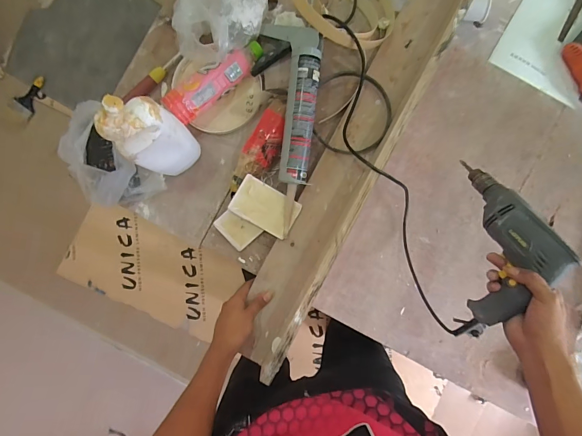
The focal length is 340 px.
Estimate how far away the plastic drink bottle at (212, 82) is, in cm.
62.8
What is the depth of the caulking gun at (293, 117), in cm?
61.8
